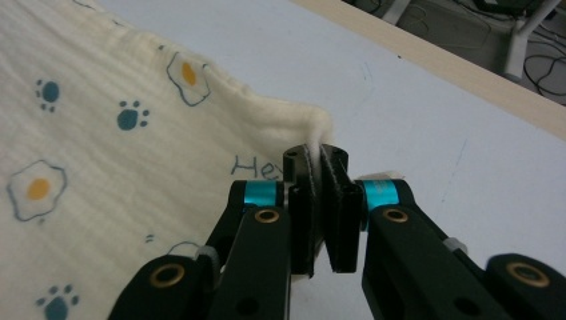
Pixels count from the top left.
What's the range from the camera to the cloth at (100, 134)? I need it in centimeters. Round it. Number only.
16

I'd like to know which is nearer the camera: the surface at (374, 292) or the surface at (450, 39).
surface at (374, 292)

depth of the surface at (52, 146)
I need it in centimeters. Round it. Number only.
16

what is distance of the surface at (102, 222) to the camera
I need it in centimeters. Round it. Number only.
14

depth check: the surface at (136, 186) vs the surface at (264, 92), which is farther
surface at (264, 92)

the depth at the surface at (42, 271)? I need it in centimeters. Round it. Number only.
12

